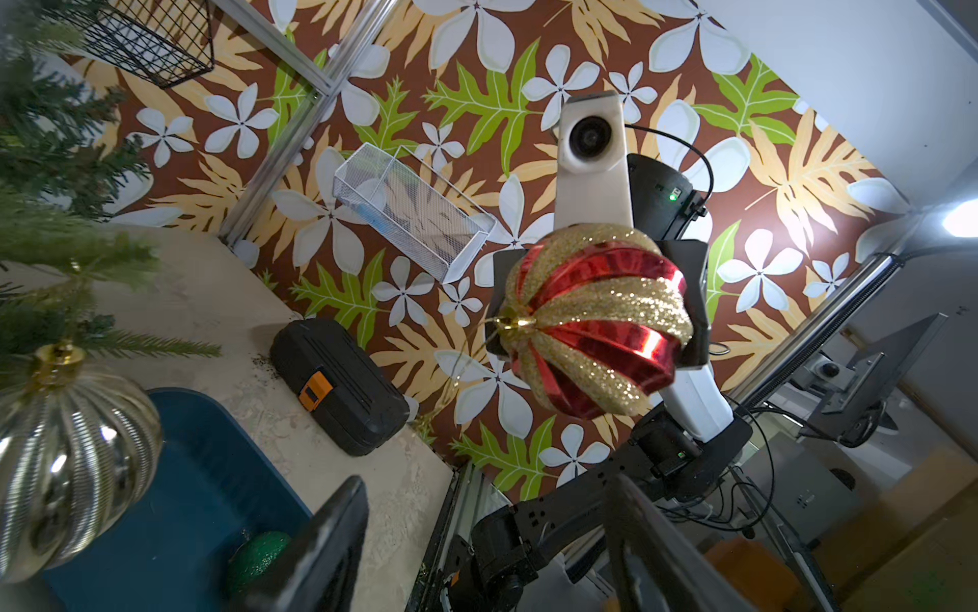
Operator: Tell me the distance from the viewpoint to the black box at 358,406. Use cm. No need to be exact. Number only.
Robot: 55
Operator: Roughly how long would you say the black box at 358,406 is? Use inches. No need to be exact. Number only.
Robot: 10
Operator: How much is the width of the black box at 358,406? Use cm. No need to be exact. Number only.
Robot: 13
